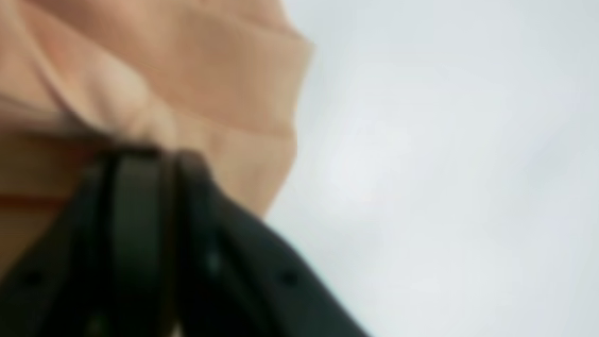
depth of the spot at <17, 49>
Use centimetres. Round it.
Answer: 11
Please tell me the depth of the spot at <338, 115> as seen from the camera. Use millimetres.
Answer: 168
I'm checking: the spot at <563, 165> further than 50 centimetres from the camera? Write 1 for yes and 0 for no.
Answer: 0
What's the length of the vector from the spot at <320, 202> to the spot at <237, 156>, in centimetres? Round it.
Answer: 4
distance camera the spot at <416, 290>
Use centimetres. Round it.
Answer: 19
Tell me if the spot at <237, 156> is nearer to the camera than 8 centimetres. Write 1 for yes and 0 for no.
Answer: 0
